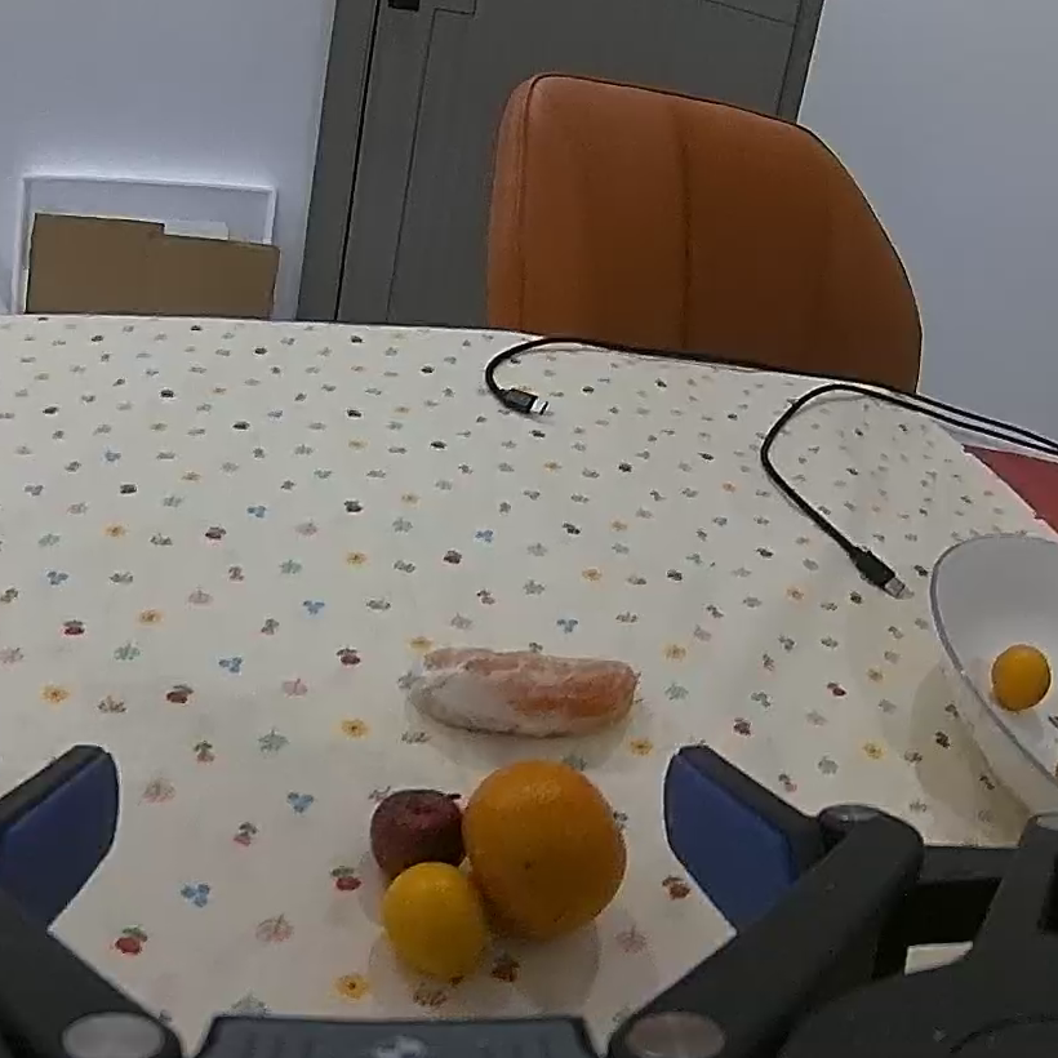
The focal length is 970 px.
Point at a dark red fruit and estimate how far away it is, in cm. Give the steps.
Location: (417, 828)
Edges: (369, 843), (461, 818)
Size in pixels = sqrt((461 - 369)^2 + (843 - 818)^2) = 95 px
True size: about 2.4 cm
Distance = focal length * true size / size in pixels = 970 * 2.4 / 95 = 24.5 cm
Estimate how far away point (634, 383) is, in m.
0.546
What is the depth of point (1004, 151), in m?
1.092
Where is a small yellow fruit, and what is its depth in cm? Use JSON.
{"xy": [434, 919], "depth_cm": 21.0}
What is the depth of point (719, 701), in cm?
31.4
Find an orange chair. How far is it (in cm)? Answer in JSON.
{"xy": [698, 239], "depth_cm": 75.7}
